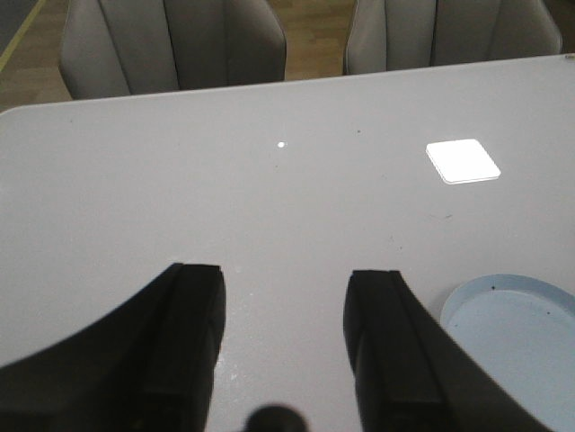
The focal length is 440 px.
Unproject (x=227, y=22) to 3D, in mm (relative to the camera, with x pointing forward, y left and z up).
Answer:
(1004, 137, 392)

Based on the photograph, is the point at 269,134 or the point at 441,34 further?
the point at 441,34

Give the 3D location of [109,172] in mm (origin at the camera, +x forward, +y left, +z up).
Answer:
(671, 271, 36)

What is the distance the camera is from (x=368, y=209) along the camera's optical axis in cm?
61.1

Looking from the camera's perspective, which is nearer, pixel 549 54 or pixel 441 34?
pixel 549 54

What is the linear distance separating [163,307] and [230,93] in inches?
30.33

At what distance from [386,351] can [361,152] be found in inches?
24.96

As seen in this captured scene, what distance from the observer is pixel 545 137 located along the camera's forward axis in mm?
726

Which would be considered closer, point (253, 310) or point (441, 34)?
point (253, 310)

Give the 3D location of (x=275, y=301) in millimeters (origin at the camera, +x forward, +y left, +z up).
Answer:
(506, 15, -120)

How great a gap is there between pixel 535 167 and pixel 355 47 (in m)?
0.441

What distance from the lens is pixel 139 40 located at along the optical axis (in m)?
0.996

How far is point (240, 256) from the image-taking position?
1.811 ft

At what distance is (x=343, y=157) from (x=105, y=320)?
62.7 cm

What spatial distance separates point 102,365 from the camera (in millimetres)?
71

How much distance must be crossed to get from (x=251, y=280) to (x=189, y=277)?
0.424 meters

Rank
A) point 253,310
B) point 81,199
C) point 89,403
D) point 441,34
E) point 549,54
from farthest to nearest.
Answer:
point 441,34
point 549,54
point 81,199
point 253,310
point 89,403

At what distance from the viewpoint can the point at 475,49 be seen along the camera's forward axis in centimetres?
102.7

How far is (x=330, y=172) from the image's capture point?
2.191 feet

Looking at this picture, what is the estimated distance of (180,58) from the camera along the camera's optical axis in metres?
1.057

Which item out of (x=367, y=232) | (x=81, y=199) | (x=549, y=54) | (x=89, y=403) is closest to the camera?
(x=89, y=403)

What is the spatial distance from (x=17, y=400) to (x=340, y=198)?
0.577 metres

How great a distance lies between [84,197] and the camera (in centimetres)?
63.1
